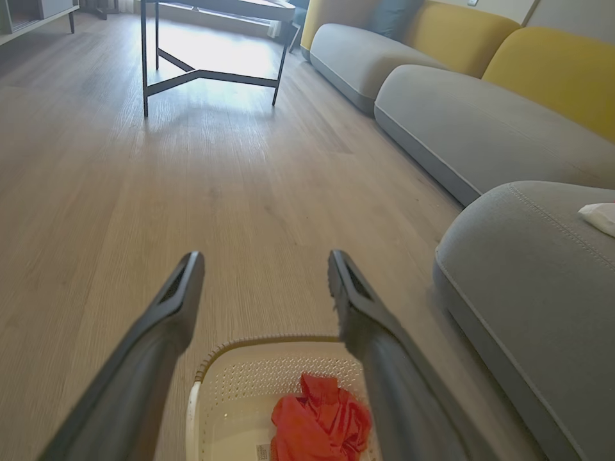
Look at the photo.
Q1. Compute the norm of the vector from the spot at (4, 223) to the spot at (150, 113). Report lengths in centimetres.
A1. 76.7 cm

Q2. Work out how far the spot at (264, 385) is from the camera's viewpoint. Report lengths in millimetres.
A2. Its depth is about 508 mm.

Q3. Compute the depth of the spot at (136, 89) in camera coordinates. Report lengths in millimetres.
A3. The camera is 1401 mm from the spot at (136, 89).

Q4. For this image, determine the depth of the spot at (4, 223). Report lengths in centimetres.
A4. About 65.2 cm.

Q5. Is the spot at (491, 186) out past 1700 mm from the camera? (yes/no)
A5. No.

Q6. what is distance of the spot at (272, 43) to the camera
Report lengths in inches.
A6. It's 122.1 in away.

